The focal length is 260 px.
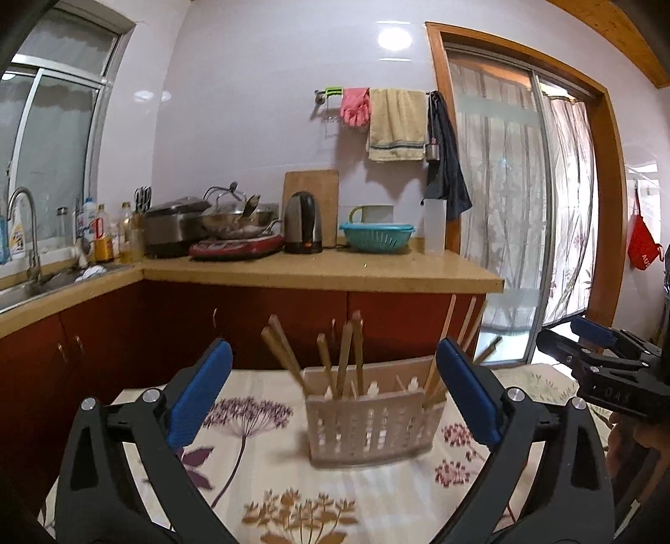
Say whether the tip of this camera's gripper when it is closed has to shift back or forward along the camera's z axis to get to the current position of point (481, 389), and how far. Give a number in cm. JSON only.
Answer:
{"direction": "back", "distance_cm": 5.5}

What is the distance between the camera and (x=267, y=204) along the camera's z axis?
1.178 m

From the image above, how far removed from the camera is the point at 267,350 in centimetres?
70.4

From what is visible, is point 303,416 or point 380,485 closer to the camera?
point 380,485

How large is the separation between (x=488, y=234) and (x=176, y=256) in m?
1.564

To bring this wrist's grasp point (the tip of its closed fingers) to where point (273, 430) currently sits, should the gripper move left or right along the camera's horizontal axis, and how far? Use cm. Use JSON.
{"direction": "left", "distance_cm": 9.9}

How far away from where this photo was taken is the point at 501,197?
1226 millimetres

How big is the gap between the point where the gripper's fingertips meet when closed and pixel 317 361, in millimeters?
603

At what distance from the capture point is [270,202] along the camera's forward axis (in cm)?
117.8

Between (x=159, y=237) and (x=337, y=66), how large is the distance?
1.148 m

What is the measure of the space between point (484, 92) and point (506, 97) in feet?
0.533

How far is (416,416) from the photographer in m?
0.269

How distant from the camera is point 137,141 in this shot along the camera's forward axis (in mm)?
1060

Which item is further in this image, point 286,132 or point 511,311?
point 511,311

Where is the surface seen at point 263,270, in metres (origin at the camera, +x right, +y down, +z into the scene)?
(-0.190, 0.002, 0.672)

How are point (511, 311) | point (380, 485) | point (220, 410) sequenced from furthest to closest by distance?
1. point (511, 311)
2. point (220, 410)
3. point (380, 485)

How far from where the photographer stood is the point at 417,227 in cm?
111.1

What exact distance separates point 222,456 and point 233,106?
1466mm

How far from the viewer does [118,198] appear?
1.010 m

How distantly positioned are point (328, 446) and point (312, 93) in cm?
133.4

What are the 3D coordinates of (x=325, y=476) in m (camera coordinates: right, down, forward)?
(-0.013, 0.279, 0.266)

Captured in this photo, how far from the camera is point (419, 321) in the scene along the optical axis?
2.053 ft

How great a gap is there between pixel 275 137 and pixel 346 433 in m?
1.233

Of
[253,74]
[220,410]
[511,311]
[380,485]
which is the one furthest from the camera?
[511,311]

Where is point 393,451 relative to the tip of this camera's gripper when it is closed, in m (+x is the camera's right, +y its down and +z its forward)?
(0.081, 0.213, 0.152)

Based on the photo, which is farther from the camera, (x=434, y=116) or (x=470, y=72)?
(x=470, y=72)

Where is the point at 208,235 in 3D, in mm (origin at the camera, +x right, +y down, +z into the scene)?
(-487, -133, 910)
